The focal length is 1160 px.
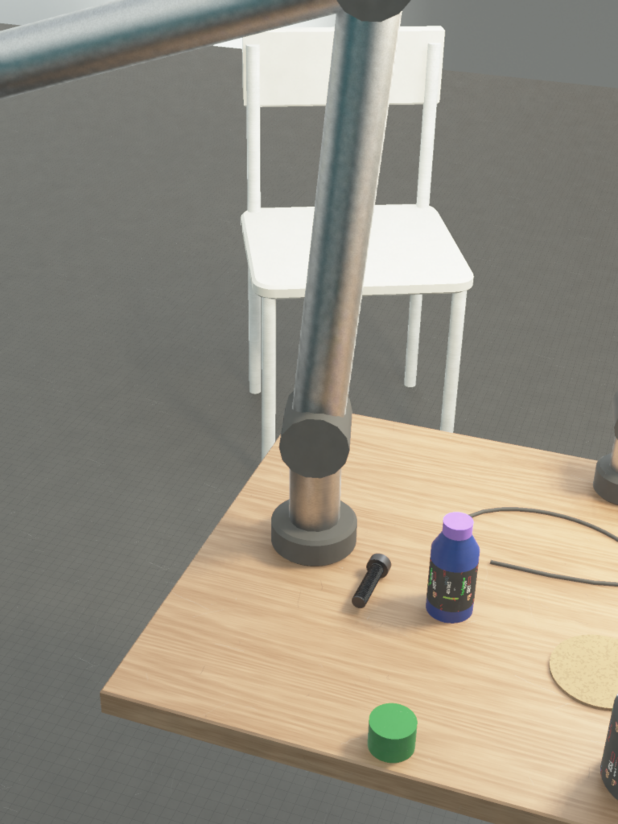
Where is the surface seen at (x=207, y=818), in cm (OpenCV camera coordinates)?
(-15.1, 60.1, 171.5)

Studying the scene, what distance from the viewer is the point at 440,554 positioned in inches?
45.51

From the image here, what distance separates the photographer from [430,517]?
134.8 cm

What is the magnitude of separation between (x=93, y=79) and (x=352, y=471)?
415.7 centimetres

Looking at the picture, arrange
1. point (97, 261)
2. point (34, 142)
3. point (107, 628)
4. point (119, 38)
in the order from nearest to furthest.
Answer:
1. point (119, 38)
2. point (107, 628)
3. point (97, 261)
4. point (34, 142)

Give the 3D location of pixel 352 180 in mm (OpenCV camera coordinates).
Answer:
(39, -210, 1055)

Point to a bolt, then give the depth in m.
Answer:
(371, 578), 1.219 m

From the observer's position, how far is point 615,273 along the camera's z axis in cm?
343.4

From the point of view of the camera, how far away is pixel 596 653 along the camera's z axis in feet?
3.773

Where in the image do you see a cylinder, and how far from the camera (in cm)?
(392, 732), 102.0 cm

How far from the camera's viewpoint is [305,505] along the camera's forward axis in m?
1.246

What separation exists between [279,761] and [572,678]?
293mm

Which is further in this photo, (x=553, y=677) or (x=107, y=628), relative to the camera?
(x=107, y=628)

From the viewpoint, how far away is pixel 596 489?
1388 mm

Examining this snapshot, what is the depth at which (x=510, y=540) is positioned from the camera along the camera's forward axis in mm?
1312

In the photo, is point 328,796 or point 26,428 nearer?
point 328,796

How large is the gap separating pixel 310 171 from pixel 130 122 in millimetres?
897

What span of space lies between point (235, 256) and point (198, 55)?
241.4cm

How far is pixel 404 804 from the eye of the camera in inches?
68.68
